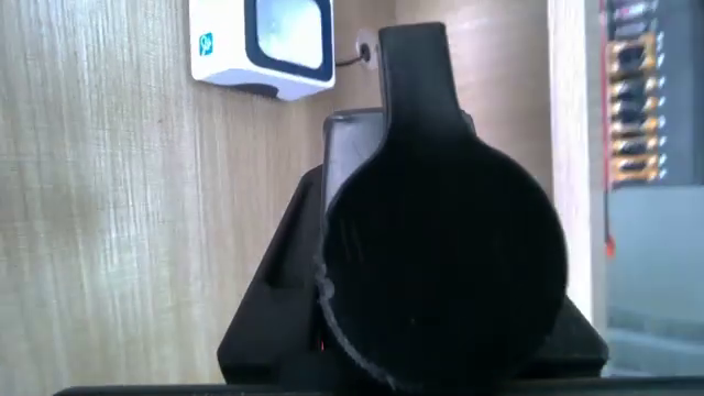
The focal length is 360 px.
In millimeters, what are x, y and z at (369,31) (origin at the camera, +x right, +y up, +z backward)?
(22, 233, -510)

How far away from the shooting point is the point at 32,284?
0.215 meters

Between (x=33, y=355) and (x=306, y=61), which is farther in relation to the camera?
(x=306, y=61)

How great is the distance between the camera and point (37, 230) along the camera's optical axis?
0.217 metres

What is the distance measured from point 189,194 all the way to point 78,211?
0.078 meters

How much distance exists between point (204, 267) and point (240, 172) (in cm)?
9.2

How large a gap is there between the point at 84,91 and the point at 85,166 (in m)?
0.050

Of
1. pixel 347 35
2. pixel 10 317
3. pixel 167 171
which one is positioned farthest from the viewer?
pixel 347 35

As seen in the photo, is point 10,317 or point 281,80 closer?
point 10,317

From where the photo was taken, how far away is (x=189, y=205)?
295 millimetres

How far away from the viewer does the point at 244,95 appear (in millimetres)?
339

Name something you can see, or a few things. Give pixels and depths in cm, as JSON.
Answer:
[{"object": "scanner", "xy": [273, 44], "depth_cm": 29.2}]

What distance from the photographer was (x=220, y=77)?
0.298m

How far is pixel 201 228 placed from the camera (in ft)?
0.996

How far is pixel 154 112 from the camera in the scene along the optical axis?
27.3cm

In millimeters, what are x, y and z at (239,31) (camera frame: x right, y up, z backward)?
(-87, 124, -270)

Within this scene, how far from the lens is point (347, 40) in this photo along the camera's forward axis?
46.7cm

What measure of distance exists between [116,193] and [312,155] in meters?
0.206
